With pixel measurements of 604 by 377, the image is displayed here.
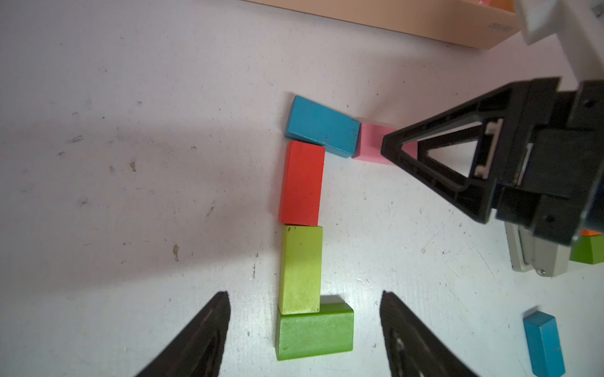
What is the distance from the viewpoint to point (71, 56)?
136mm

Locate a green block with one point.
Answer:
(314, 330)

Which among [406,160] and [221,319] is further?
[406,160]

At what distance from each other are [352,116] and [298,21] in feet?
0.294

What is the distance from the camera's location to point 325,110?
0.170 m

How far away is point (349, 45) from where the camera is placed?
19.5 cm

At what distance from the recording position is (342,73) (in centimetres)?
19.1

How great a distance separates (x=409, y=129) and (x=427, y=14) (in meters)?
0.115

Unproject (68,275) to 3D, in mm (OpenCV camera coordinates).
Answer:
(-144, 52, 129)

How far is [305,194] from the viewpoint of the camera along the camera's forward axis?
0.160 m

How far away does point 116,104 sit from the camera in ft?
0.464

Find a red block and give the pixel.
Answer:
(300,182)

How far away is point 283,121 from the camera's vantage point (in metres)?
0.173

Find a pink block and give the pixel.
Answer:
[371,143]

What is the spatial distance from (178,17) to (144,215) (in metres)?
0.137

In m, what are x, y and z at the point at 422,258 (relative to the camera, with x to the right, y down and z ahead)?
(0.116, 0.066, 0.203)

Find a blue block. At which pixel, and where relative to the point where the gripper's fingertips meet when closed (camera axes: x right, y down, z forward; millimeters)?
[321, 126], offset (15, -94, 73)

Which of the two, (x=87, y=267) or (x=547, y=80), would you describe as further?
(x=87, y=267)

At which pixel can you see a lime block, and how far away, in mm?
(300, 269), 156 mm

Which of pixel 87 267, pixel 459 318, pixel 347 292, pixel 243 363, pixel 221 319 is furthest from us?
pixel 459 318

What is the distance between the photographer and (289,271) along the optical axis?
154 mm
